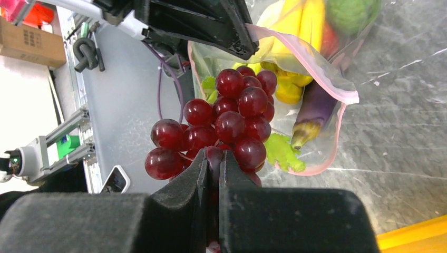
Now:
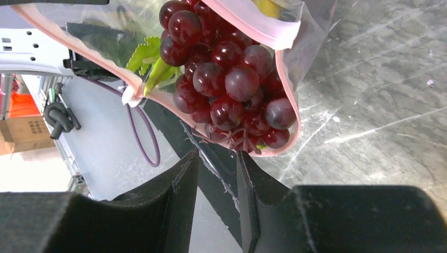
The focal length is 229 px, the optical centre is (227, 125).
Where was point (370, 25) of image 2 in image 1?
[367, 101]
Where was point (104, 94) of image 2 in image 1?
[140, 52]
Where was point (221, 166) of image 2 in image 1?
hidden
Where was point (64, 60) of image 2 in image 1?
[143, 29]
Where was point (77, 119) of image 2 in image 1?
[103, 62]
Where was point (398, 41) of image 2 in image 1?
[379, 119]
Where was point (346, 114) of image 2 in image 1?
[328, 152]
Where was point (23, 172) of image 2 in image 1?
[0, 77]
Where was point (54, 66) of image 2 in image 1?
[132, 30]
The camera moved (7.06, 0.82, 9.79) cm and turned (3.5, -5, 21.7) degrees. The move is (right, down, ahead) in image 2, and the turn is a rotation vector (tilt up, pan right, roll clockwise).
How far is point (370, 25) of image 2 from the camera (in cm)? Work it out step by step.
In image 1: (367, 101)
Lens distortion: small
Corrected for the turn = (367, 101) rotated by (-3.5, 5, -21.7) degrees = (376, 58)
Shift in y = 58 − 25 = 33 px
Pixels from centre = 58 − 125 = -67 px
Depth = (focal length × move down − pixels from centre × move ahead) / shift = (229 × 0.82 − (-67) × 9.79) / 33 = (187.78 − (-655.93)) / 33 = 843.71 / 33 = 25.6 cm
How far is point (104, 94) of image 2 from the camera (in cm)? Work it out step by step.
In image 1: (140, 52)
Lens distortion: small
Corrected for the turn = (140, 52) rotated by (-3.5, 5, -21.7) degrees = (146, 101)
Shift in x = 146 − 104 = 42 px
Pixels from centre = 146 − 227 = -81 px
Depth = (focal length × move right − pixels from centre × move ahead) / shift = (229 × 7.06 − (-81) × 9.79) / 42 = (1616.74 − (-792.99)) / 42 = 2409.73 / 42 = 57.4 cm
